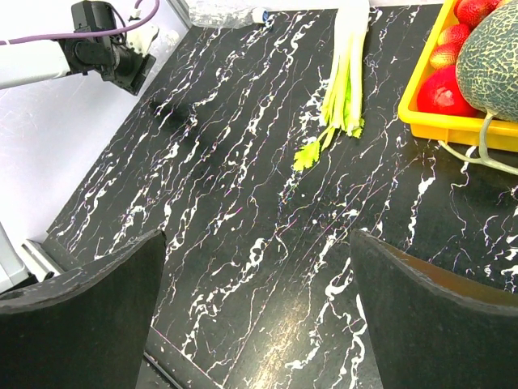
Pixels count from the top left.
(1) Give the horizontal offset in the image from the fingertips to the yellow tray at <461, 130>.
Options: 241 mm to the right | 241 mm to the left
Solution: 241 mm to the right
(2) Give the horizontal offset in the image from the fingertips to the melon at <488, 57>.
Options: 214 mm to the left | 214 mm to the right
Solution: 214 mm to the right
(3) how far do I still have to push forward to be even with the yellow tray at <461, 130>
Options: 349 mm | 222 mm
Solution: 222 mm
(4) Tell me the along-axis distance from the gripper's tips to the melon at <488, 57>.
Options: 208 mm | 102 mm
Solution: 208 mm
